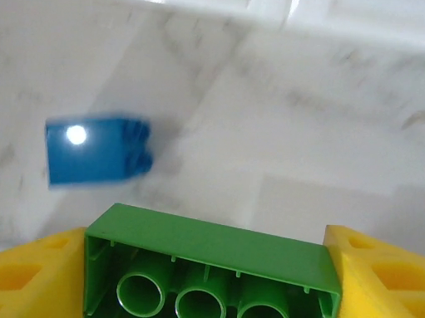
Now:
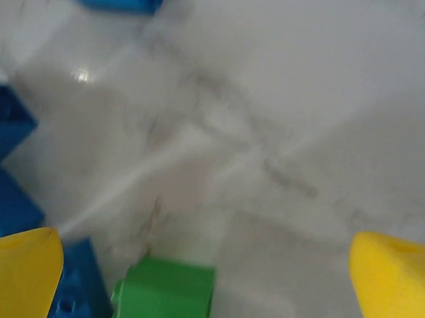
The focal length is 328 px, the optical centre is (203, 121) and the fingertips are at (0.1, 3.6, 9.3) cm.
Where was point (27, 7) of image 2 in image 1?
[25, 185]
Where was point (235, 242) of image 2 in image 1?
out of view
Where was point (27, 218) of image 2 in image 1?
out of view
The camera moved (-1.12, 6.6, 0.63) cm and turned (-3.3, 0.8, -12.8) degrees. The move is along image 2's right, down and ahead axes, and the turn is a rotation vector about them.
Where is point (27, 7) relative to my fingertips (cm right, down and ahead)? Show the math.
In image 1: (25, 185)
Lens distortion: small
Without the rotation = (25, 185) rotated by (3.3, -0.8, 12.8) degrees = (12, 125)
Parallax in y = 125 - 7 = 118 px
Pixels from centre = 125 - 121 = 4 px
Depth = (focal length × move down - pixels from centre × move ahead) / parallax = (328 × 6.6 - 4 × 0.63) / 118 = (2164.8 - 2.52) / 118 = 2162.28 / 118 = 18.3 cm
Right of the camera ≈ -10.0 cm
Down from the camera ≈ -6.4 cm
Offset = (right, down, depth) - fingertips = (-10.0, -6.4, 18.3) - (0.1, 3.6, 9.3) = (-10.1, -10.0, 9.0) cm
Between the fingers? no
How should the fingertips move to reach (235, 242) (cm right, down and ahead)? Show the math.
In image 1: out of view, so can't triangulate
Estimated depth ≈ 16.5 cm
Right of the camera = (x - centre x) × depth / focal length = (235 - 203) × 16.5 / 328 = 1.6 cm
Down from the camera = (y - centre y) × depth / focal length = (242 - 121) × 16.5 / 328 = 6.1 cm
Offset = (right, down, depth) - fingertips = (1.6, 6.1, 16.5) - (0.1, 3.6, 9.3) = (1.5, 2.5, 7.2) cm
Between the fingers? no
